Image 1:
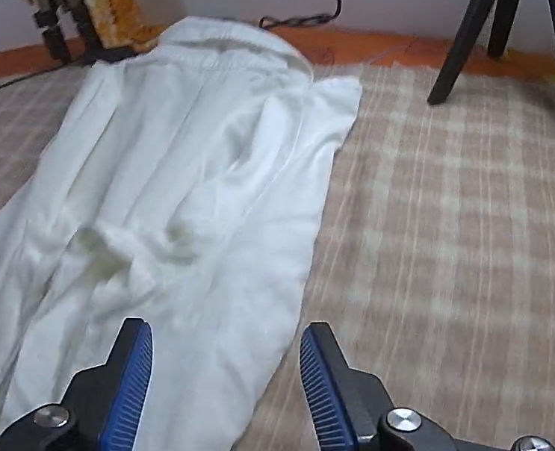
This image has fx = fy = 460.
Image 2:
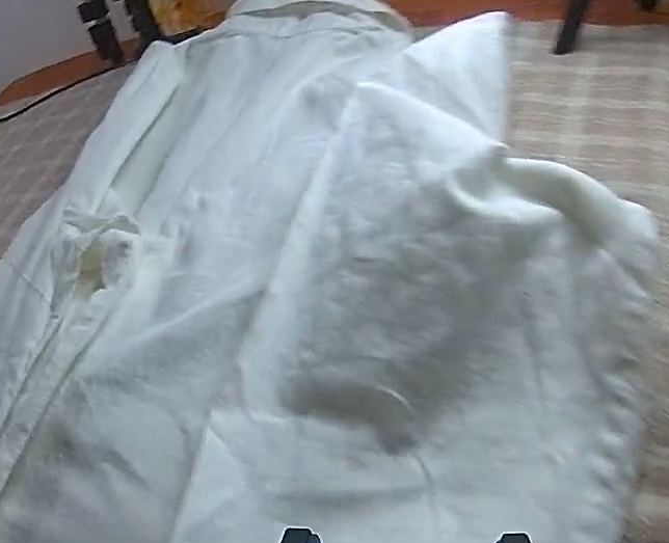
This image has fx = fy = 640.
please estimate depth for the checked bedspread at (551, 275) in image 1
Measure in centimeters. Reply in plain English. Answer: I'd estimate 24.8 centimeters.
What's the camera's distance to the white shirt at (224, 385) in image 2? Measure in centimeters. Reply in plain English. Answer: That's 26.5 centimeters.
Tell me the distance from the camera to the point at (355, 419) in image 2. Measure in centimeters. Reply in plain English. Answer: Its depth is about 23.1 centimeters.
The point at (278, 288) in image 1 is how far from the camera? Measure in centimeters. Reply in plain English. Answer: The point at (278, 288) in image 1 sits about 26.4 centimeters away.
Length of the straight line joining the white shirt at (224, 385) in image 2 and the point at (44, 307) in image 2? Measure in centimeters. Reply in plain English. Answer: roughly 13.8 centimeters
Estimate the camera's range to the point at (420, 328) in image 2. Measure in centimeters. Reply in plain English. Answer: Somewhere near 24.3 centimeters.
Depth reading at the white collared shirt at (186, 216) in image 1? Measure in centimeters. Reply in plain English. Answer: 30.5 centimeters, roughly.
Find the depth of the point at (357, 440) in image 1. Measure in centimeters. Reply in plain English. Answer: 7.5 centimeters.
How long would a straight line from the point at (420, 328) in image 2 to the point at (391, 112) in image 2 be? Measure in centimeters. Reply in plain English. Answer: roughly 10.3 centimeters
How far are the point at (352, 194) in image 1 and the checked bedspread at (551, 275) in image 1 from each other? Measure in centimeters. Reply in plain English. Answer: Roughly 14.2 centimeters in a straight line.
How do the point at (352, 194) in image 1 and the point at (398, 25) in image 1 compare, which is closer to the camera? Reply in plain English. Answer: I'd say the point at (352, 194) in image 1.
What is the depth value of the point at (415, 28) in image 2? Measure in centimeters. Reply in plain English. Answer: About 46.6 centimeters from the camera.
